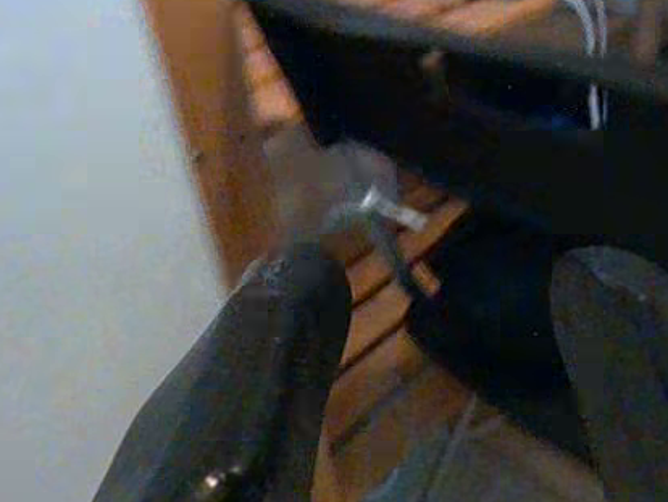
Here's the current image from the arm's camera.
### What's the 3D distance the spot at pixel [299, 301] to the spot at pixel [110, 478] in mm? Number only.
27

### is the spot at pixel [250, 431] closer than 27 mm to the camera
True or false?
false

### Say which is more distant from the camera: the spot at pixel [609, 459] or the spot at pixel [181, 299].
spot at pixel [181, 299]

### Camera distance of the spot at pixel [110, 478] in mm? Number only.
65

### Hey, which is nearer the camera, the spot at pixel [183, 152] or the spot at pixel [299, 301]?
spot at pixel [299, 301]

